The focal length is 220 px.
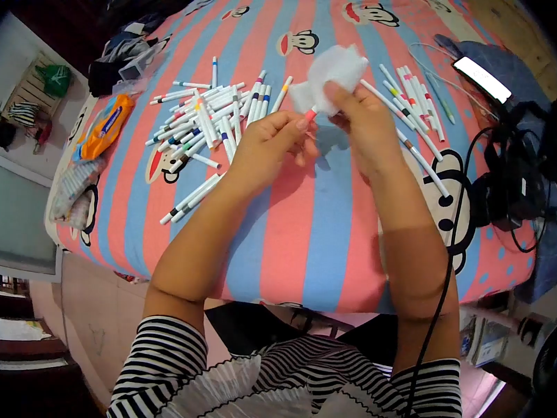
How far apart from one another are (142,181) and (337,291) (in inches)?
15.41

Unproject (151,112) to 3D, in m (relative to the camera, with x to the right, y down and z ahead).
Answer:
(-0.297, -0.227, 0.403)

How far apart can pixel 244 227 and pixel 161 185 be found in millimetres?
185

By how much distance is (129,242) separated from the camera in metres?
0.338

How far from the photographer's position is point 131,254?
339 millimetres

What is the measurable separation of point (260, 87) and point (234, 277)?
1.090 feet

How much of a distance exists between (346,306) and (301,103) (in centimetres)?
28.0

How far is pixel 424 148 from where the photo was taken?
27.0cm

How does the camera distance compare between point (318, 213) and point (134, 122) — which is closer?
point (318, 213)

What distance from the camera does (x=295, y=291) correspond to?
0.291 meters

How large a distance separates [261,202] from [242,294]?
0.495 ft

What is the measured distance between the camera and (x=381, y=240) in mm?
263

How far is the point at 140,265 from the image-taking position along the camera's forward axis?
340 millimetres

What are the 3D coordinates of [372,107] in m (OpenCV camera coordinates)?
(0.103, -0.108, 0.197)

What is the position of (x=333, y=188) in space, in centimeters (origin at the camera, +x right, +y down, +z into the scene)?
(7.5, -2.8, 28.6)

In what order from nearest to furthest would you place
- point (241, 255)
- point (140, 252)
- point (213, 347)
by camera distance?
point (241, 255), point (140, 252), point (213, 347)

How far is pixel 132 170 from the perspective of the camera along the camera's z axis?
363 millimetres

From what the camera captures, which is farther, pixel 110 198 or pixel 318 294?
pixel 110 198

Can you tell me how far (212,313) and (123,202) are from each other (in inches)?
13.77

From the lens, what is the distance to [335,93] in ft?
0.648

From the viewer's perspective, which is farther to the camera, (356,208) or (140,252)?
(140,252)

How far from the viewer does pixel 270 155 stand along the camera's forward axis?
22.6 centimetres

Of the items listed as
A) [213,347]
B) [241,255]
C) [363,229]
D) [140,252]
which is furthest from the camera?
[213,347]
